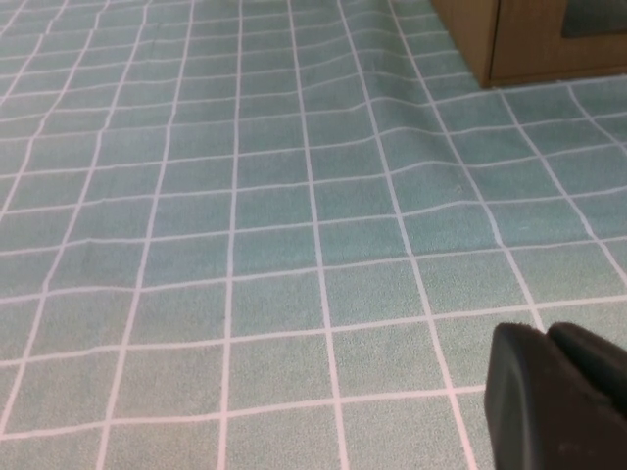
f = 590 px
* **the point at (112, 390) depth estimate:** 245 millimeters
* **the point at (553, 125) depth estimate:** 375 millimeters
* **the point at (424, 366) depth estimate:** 244 millimeters
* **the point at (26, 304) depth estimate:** 286 millimeters
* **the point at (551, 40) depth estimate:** 403 millimeters
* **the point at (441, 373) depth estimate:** 241 millimeters
